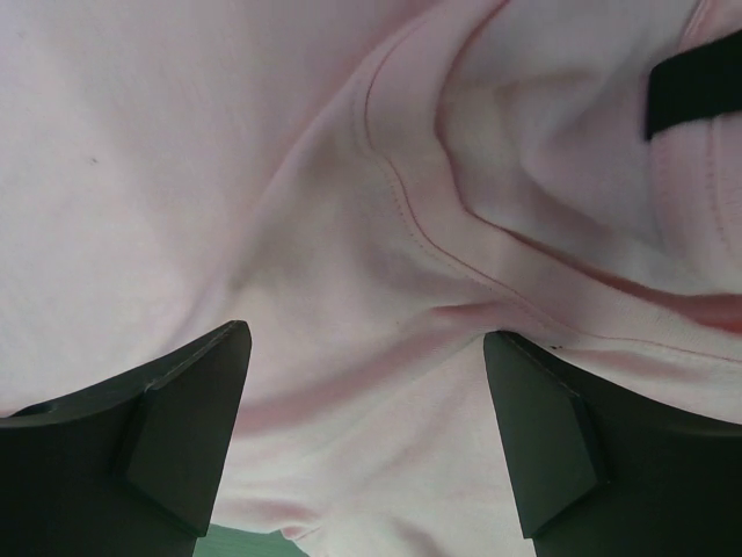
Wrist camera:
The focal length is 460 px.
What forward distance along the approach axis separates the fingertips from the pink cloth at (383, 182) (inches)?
Something like 0.8 inches.
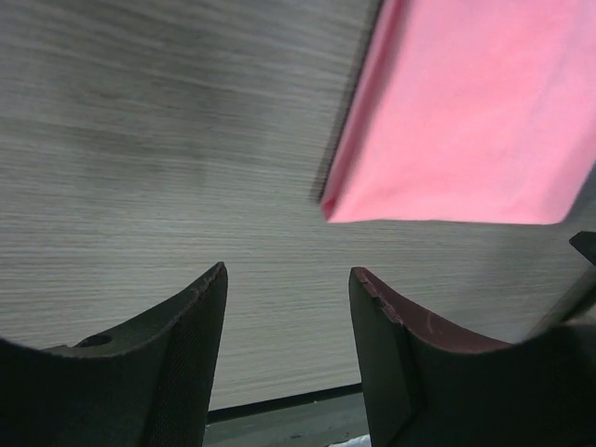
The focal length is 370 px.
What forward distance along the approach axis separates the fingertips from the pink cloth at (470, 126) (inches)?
Something like 3.5 inches.
